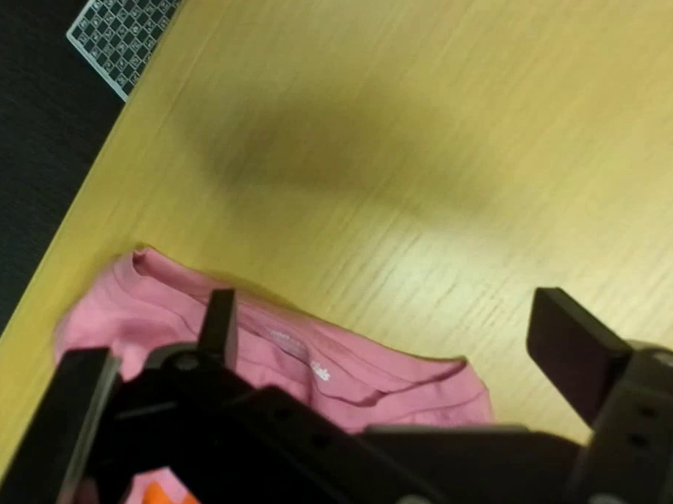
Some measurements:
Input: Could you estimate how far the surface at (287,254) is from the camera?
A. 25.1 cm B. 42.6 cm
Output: A. 25.1 cm
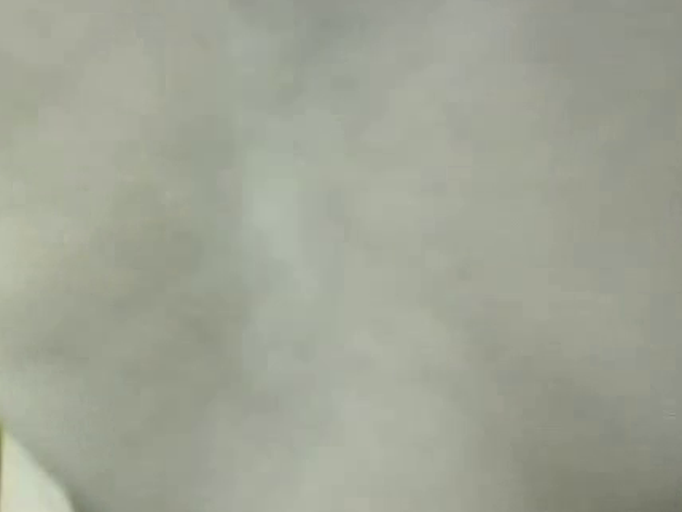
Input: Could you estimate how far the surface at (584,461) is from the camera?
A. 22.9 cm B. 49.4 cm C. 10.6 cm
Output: C. 10.6 cm
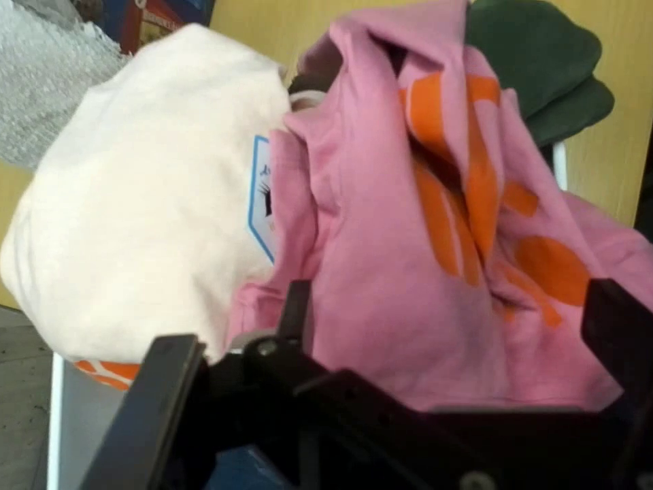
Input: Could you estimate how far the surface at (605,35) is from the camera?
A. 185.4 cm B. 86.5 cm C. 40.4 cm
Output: C. 40.4 cm
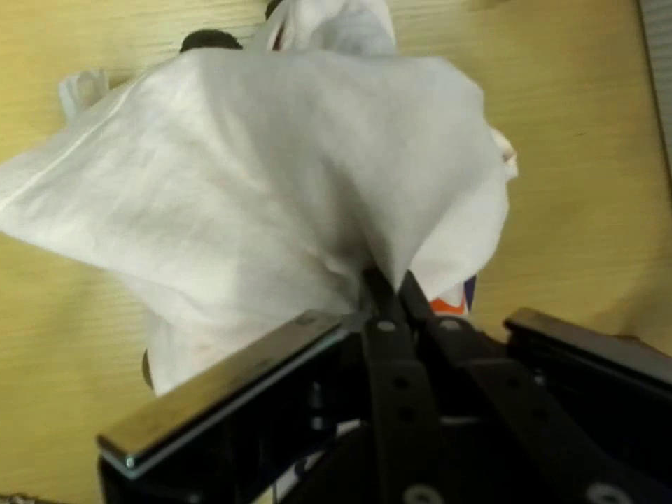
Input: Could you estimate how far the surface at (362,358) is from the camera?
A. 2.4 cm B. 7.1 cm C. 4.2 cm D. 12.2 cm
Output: D. 12.2 cm
